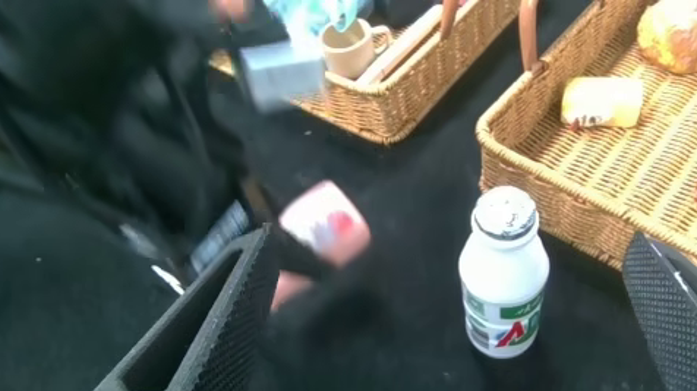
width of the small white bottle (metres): 0.050
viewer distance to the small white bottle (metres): 0.261
